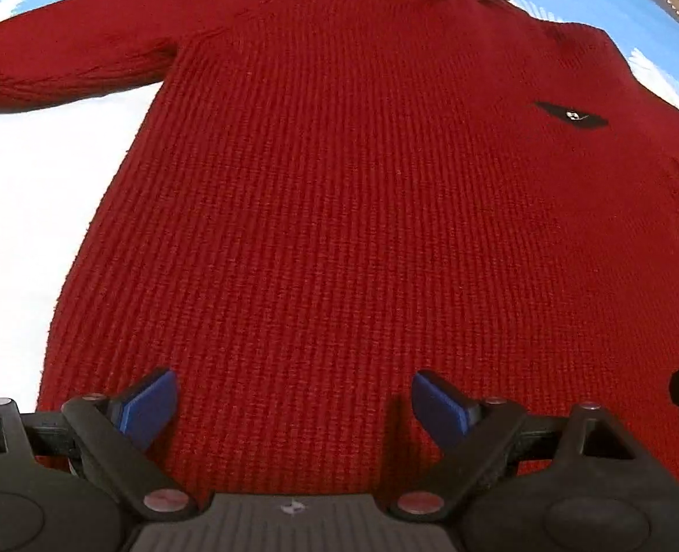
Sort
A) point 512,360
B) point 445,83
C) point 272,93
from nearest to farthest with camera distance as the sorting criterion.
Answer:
point 512,360 < point 272,93 < point 445,83

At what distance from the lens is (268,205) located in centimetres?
21.5

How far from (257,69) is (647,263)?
0.302 m

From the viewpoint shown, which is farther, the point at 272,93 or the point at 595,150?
the point at 595,150

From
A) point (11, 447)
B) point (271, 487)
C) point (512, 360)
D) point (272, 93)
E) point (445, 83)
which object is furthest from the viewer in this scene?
point (445, 83)

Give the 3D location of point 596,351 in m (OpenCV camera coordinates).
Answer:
(0.149, 0.043, 0.218)

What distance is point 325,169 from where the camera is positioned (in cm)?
23.3

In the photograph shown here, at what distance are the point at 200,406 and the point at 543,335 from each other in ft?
0.568

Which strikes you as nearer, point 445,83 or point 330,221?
point 330,221

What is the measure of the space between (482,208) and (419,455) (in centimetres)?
14.4

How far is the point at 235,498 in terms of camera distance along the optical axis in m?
0.061

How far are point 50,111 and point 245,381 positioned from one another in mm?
221

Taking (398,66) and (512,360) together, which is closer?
(512,360)

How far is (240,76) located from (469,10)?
0.874ft

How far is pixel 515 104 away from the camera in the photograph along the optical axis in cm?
30.0

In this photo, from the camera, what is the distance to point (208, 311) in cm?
18.3

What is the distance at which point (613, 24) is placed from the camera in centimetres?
55.3

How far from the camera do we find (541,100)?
0.313 metres

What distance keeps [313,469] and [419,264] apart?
0.364 ft

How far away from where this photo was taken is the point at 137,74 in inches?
9.59

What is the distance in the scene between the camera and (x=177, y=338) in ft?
0.571

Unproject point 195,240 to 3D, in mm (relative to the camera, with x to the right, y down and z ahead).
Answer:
(-67, -17, 197)

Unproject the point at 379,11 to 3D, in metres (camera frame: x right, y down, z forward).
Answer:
(0.038, -0.220, 0.318)
